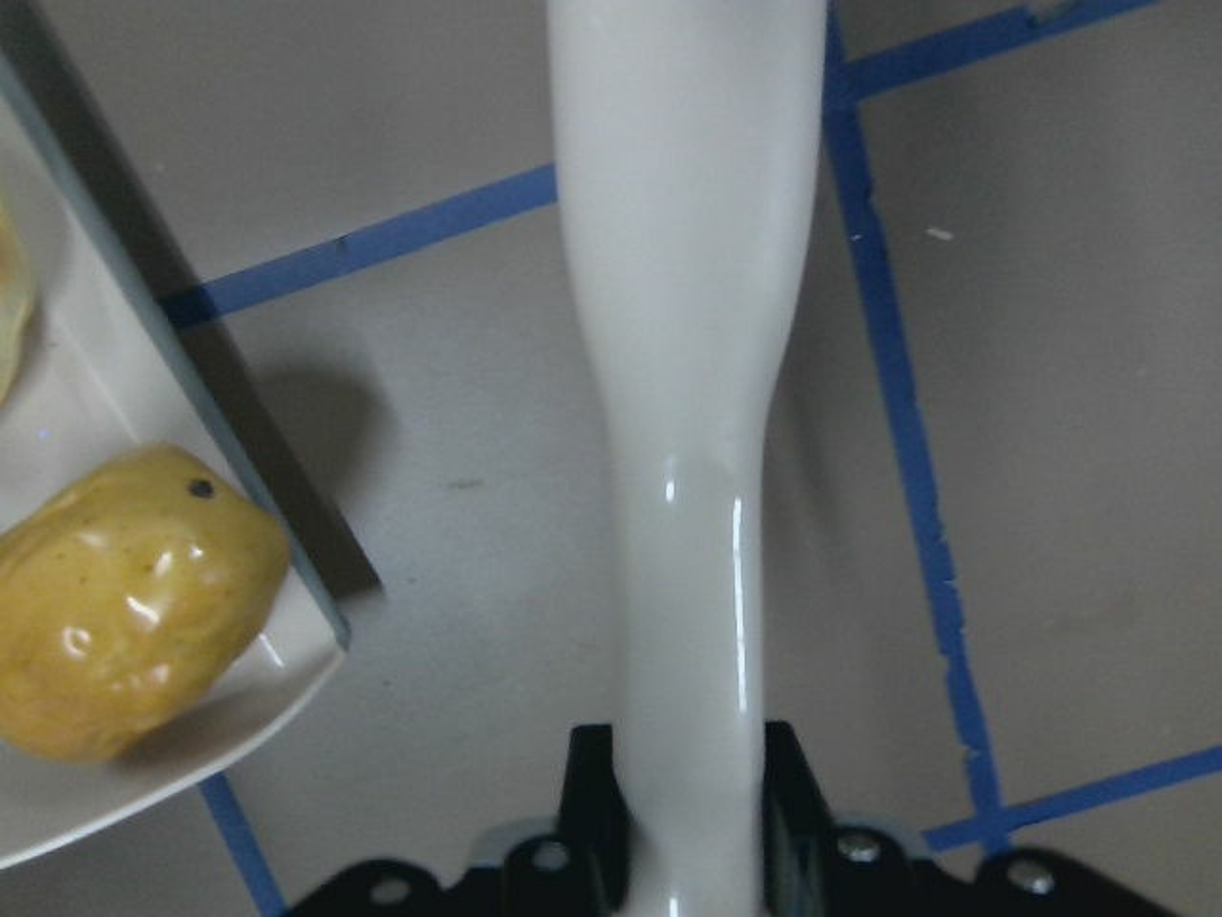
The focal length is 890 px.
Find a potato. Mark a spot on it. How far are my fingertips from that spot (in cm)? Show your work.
Where the fingertips would meet: at (680, 778), depth ≈ 16.0 cm
Potato: at (142, 581), depth ≈ 19.9 cm
Forward = object depth - fingertip depth = 19.9 - 16.0 = 3.9 cm
Right of the fingertips ≈ -11.8 cm
Down from the fingertips ≈ -3.0 cm
Distance = √(forward² + right² + down²) = √(3.9² + (-11.8)² + (-3.0)²) = 12.8 cm
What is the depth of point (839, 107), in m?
0.238
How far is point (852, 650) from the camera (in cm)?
27.8
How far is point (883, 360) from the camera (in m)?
0.255
